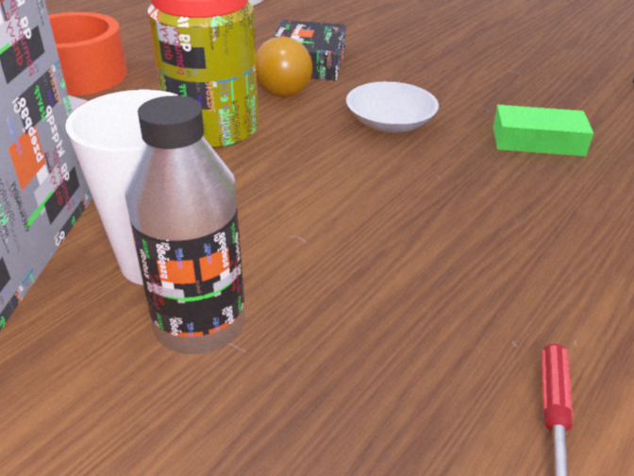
Given 1 m, is the bowl at (392,106) nearer the camera than that? Yes or no? -> yes
How far is the block at (542,130) from me, looking through this camera? I need it in m. -> 0.545 m
Between the screwdriver at (557,402) and the bowl at (392,106), what's the distance? I need it in m. -> 0.358 m
Which of the screwdriver at (557,402) and the point at (137,131) is at the greater distance from the camera? -> the point at (137,131)
How far does the point at (560,45) lie from the point of view of this shot? I need it in m. -> 0.755 m
